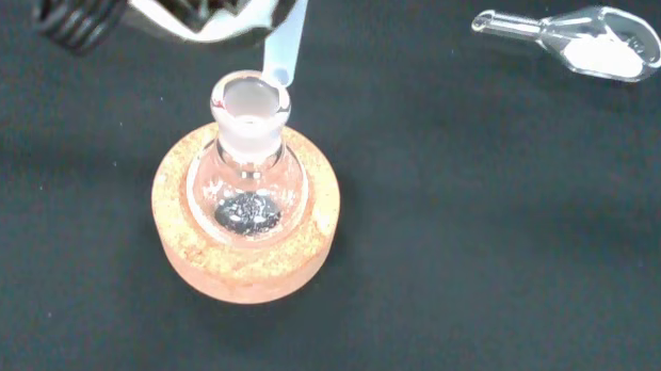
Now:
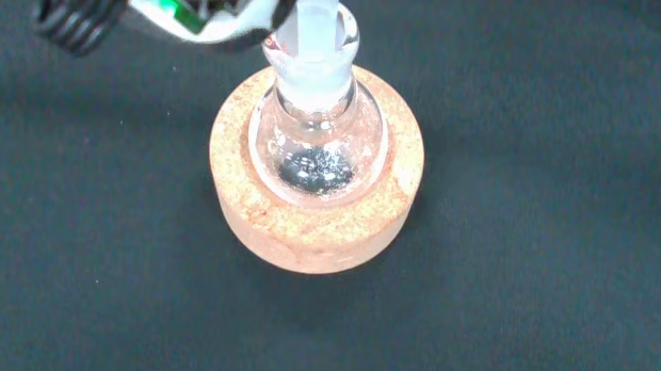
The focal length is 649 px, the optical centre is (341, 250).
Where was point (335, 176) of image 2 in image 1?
[263, 220]
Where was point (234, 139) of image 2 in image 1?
[173, 188]
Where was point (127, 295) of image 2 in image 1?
[77, 326]
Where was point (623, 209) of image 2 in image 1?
[512, 245]
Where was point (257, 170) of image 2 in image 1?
[194, 214]
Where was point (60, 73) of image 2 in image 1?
[17, 127]
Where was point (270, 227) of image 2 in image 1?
[205, 265]
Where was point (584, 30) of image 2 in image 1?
[481, 91]
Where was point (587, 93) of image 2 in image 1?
[483, 146]
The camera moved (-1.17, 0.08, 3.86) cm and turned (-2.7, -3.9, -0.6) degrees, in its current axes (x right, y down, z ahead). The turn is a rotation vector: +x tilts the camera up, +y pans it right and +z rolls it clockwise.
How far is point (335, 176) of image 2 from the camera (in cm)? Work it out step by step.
In image 1: (263, 220)
Lens distortion: small
Corrected for the turn = (263, 220) rotated by (2.7, 3.9, 0.6) degrees = (308, 189)
Parallax in x = 308 - 335 = -27 px
Pixels from centre = 308 - 341 = -33 px
Depth = (focal length · move right - pixels from centre · move ahead) / parallax = (649 · (-1.17) - (-33) · 3.86) / (-27) = (-759.33 - (-127.38)) / (-27) = -631.95 / (-27) = 23.4 cm
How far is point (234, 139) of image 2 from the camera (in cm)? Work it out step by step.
In image 1: (173, 188)
Lens distortion: small
Corrected for the turn = (173, 188) rotated by (2.7, 3.9, 0.6) degrees = (219, 157)
Parallax in y = 157 - 139 = 18 px
Pixels from centre = 157 - 250 = -93 px
Depth = (focal length · move down - pixels from centre · move ahead) / parallax = (649 · 0.08 - (-93) · 3.86) / 18 = (51.92 - (-358.98)) / 18 = 410.9 / 18 = 22.8 cm
